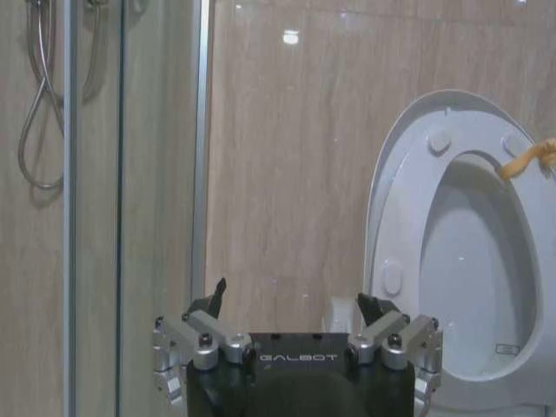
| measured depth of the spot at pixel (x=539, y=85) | 79.8 cm. |
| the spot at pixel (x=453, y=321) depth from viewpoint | 56.0 cm. |
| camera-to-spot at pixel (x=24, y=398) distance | 87.7 cm. |
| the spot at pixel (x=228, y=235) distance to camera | 82.4 cm. |
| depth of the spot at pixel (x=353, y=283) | 82.2 cm. |
